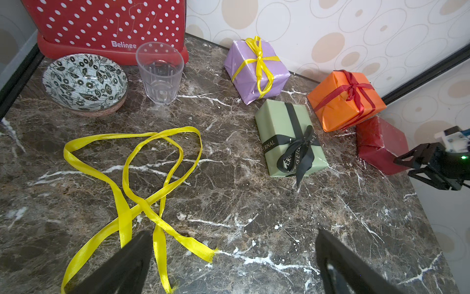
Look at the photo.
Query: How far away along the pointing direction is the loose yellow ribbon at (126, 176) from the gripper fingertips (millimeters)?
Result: 174 mm
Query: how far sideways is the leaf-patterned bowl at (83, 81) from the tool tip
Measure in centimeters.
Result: left: 28.4 cm
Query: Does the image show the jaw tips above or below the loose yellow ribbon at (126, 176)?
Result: below
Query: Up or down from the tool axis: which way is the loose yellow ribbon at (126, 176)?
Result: down
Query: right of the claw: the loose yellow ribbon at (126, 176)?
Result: no
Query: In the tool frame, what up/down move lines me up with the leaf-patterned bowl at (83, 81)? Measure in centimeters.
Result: up: 5.1 cm
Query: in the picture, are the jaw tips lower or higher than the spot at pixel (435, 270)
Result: higher
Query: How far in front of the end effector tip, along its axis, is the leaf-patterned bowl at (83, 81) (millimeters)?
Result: 270 mm
